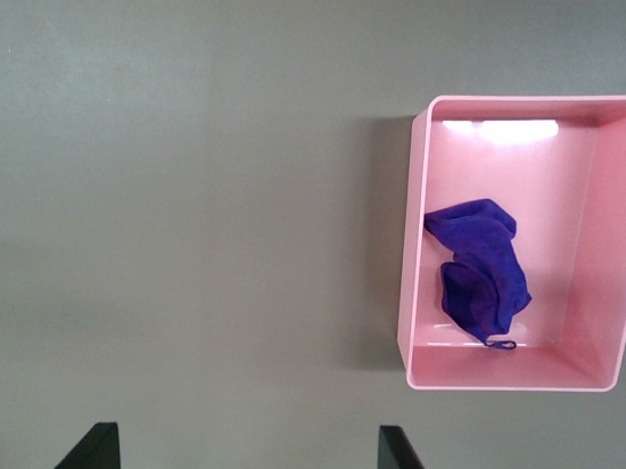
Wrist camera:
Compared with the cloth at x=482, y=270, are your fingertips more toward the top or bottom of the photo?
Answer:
bottom
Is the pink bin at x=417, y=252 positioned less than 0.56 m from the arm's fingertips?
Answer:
yes
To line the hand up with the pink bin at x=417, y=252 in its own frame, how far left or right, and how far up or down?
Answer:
0.159 m right, 0.048 m up
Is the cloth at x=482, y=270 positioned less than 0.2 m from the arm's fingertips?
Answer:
no
